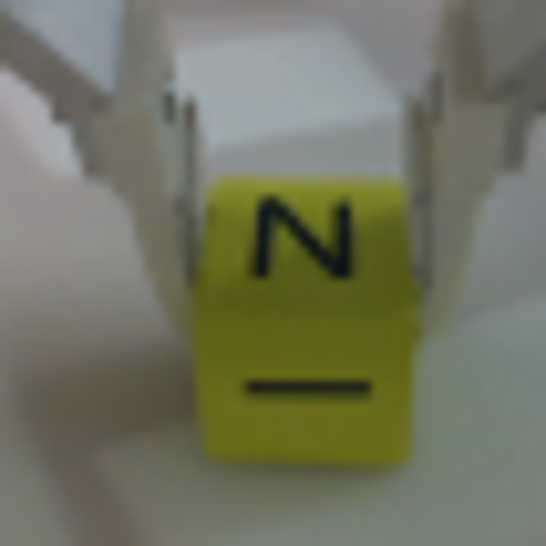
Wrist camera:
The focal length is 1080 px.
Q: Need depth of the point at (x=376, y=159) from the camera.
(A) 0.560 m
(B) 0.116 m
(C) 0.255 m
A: (C)
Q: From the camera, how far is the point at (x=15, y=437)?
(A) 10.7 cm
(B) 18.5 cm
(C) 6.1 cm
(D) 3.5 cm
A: (B)
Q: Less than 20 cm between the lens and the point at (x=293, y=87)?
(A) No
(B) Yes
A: (A)
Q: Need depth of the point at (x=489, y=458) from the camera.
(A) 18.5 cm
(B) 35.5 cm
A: (A)
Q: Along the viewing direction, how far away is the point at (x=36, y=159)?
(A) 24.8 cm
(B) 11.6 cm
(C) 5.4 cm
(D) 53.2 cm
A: (A)
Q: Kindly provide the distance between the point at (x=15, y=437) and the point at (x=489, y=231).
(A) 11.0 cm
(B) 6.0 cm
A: (A)
